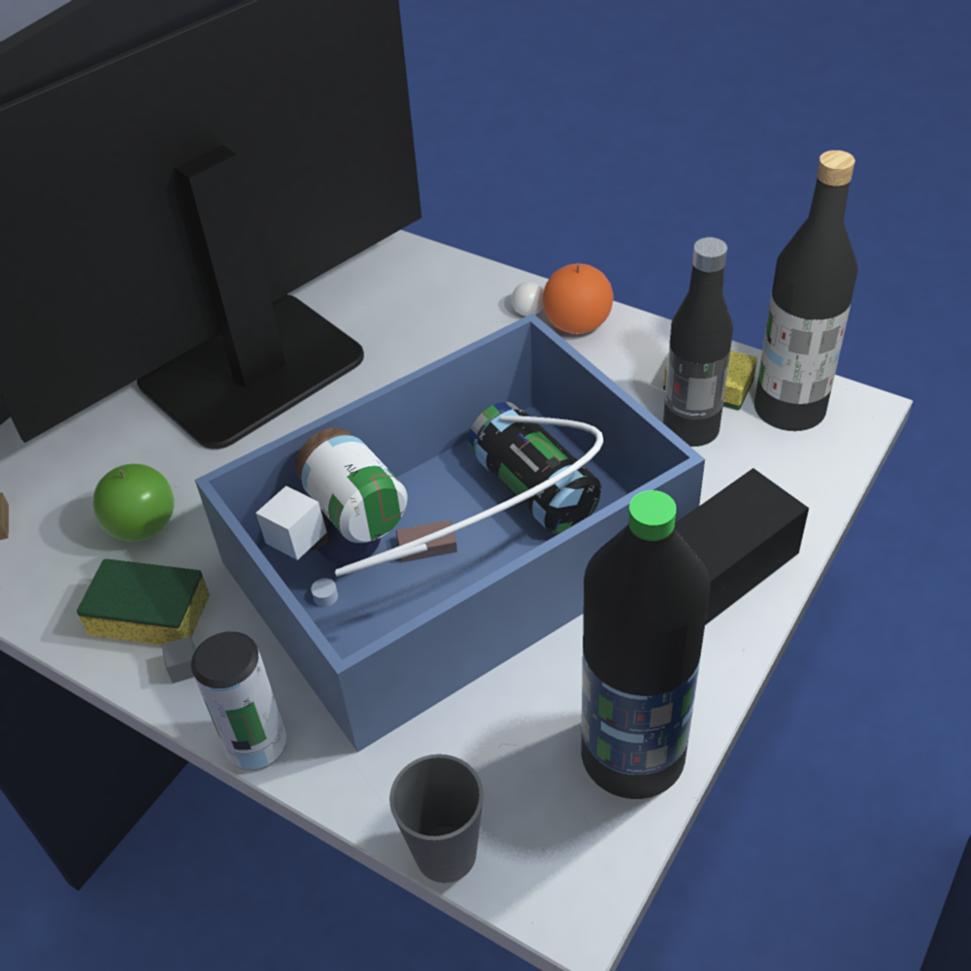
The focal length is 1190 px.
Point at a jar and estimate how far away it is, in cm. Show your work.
Position in the image: (351, 485)
Edge pixels: (309, 440), (390, 530)
Apparent span = sqrt((390 - 309)^2 + (530 - 440)^2) = 121 px
Physical span ≈ 11.2 cm
Depth = focal length * physical span / apparent span = 1190 * 11.2 / 121 = 110.1 cm
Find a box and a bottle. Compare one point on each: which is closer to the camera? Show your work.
Box: pixel (744, 536), depth ≈ 106.9 cm
Bottle: pixel (641, 652), depth ≈ 82.0 cm
Depths: 82.0 < 106.9
Answer: bottle
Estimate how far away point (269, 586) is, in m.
1.01
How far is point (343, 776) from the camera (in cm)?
100.2
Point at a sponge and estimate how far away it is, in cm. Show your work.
Position in the image: (143, 602)
Edge pixels: (84, 595), (202, 610)
Apparent span = sqrt((202 - 84)^2 + (610 - 595)^2) = 119 px
Physical span ≈ 10.7 cm
Depth = focal length * physical span / apparent span = 1190 * 10.7 / 119 = 107.0 cm
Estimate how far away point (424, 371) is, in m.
1.16
